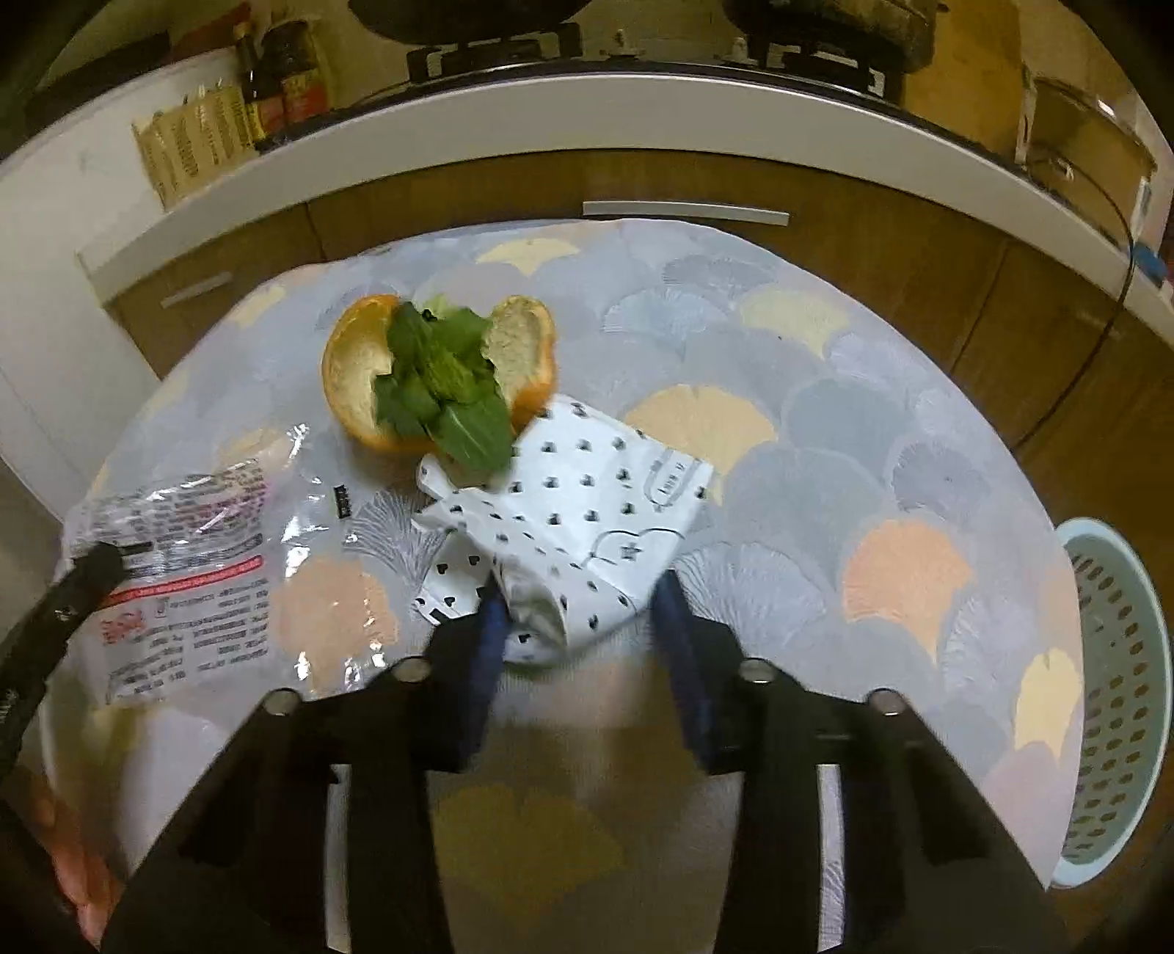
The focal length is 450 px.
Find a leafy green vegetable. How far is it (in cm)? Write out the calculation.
Pixel: (475, 435)
Edges: (438, 445), (511, 429)
Apparent size = sqrt((511 - 438)^2 + (445 - 429)^2) = 75 px
True size ≈ 2.2 cm
Depth = focal length * true size / apparent size = 450 * 2.2 / 75 = 13.2 cm
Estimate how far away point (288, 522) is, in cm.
15.0
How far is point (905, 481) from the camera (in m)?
0.142
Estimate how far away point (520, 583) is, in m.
0.103
